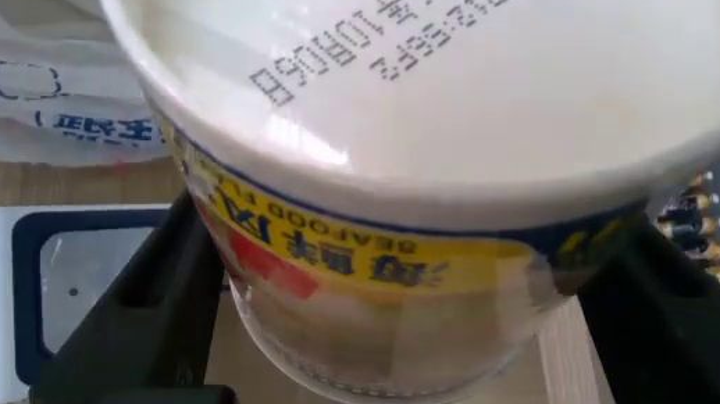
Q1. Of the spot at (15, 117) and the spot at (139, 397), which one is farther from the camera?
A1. The spot at (15, 117).

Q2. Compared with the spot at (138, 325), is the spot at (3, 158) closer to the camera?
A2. No.

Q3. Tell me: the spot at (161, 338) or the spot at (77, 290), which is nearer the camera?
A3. The spot at (161, 338).

